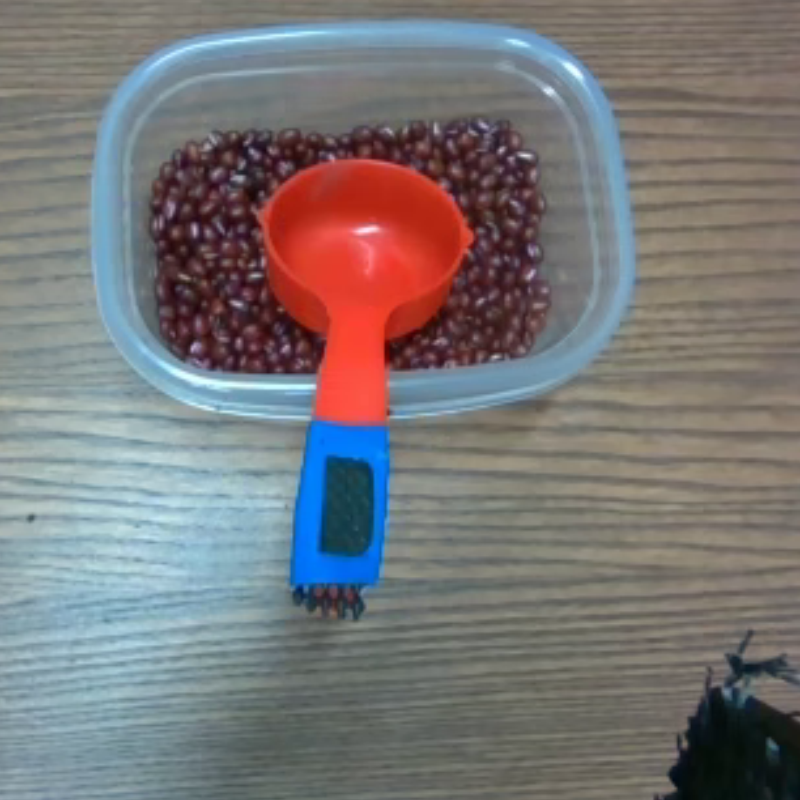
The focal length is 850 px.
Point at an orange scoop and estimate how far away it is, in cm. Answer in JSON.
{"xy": [364, 223], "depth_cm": 29.5}
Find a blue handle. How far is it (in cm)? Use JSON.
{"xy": [341, 490], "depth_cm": 21.8}
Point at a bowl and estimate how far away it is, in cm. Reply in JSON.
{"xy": [333, 77], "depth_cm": 26.9}
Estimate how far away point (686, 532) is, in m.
0.310
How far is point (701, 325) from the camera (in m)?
0.323
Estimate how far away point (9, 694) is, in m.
0.294
